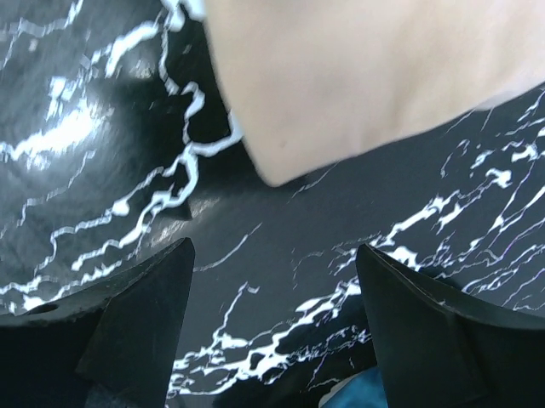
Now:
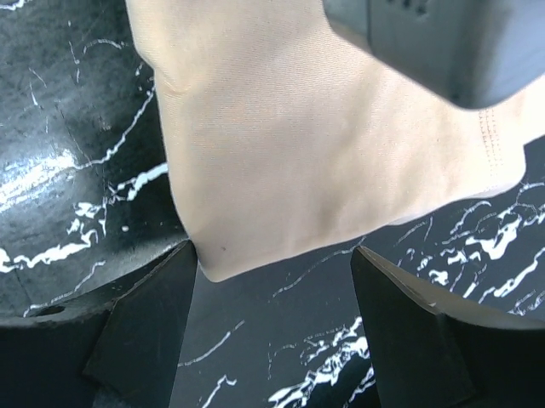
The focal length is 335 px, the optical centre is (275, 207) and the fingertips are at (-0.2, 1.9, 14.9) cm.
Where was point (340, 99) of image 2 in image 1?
out of view
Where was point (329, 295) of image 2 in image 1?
[359, 196]
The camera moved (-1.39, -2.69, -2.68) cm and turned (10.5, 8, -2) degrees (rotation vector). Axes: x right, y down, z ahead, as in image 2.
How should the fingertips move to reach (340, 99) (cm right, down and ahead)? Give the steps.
Match in image 1: out of view, so can't triangulate
Depth by eye ≈ 15.6 cm
Right of the camera = (x - centre x) × depth / focal length = (340 - 275) × 15.6 / 335 = 3.0 cm
Down from the camera = (y - centre y) × depth / focal length = (99 - 207) × 15.6 / 335 = -5.0 cm
From the fingertips = (right, down, depth) - fingertips = (3.0, -5.0, 15.6) - (-0.2, 1.9, 14.9) = (3.2, -6.9, 0.7) cm
Would the fingertips close on that exact spot? no
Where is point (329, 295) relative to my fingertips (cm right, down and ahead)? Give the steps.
Match in image 1: (359, 196)
Lens distortion: small
Without the rotation = (359, 196) rotated by (-10.5, -8, 2) degrees = (310, 259)
Parallax in y = 259 - 295 = -36 px
Pixels from centre = 259 - 207 = 52 px
Depth = (focal length × move down - pixels from centre × move ahead) / parallax = (335 × (-2.69) - 52 × (-2.68)) / (-36) = (-901.15 - (-139.36)) / (-36) = -761.79 / (-36) = 21.2 cm
Right of the camera = (x - centre x) × depth / focal length = (329 - 275) × 21.2 / 335 = 3.4 cm
Down from the camera = (y - centre y) × depth / focal length = (295 - 207) × 21.2 / 335 = 5.6 cm
From the fingertips = (right, down, depth) - fingertips = (3.4, 5.6, 21.2) - (-0.2, 1.9, 14.9) = (3.6, 3.7, 6.3) cm
Would the fingertips close on that exact spot? no
